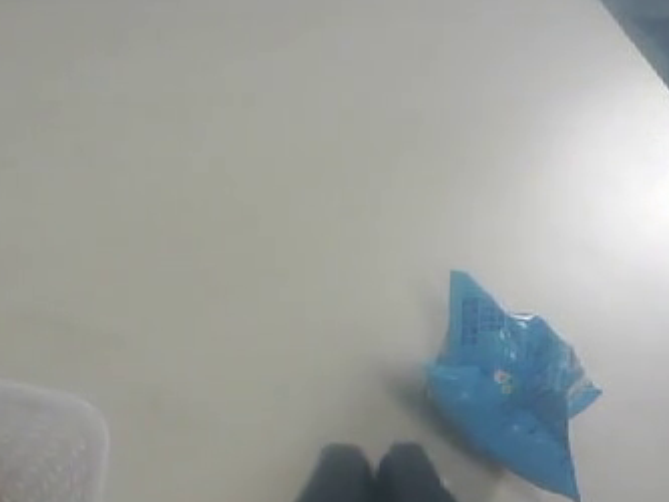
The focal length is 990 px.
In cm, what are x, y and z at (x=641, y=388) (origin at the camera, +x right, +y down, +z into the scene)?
(22.0, 9.8, 69.7)

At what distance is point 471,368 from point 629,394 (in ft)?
0.641

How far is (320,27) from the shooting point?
73.7 centimetres

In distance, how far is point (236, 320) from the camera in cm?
55.3

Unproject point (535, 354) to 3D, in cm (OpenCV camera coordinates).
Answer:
(11.7, 6.0, 56.7)

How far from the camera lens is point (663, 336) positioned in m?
0.744

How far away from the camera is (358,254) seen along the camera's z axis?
628mm

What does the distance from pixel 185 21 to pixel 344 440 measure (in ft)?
0.994

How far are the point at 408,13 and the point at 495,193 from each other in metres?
0.177

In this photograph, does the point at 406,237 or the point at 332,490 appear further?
the point at 406,237

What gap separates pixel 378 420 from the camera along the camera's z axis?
22.20 inches

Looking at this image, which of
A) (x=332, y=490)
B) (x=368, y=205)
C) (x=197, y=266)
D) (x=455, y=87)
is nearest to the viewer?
(x=332, y=490)

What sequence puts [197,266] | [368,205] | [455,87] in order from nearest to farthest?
[197,266] → [368,205] → [455,87]

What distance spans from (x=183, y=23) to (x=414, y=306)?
0.242 meters

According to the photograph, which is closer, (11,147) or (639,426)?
(11,147)

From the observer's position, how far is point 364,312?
0.603 metres

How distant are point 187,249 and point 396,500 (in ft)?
1.554

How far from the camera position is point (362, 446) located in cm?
54.8

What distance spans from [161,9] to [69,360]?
10.72 inches

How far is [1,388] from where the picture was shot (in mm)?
371

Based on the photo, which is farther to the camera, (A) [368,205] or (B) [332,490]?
(A) [368,205]

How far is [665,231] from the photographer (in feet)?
2.708

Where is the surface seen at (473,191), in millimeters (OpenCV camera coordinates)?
(102, -44, 722)
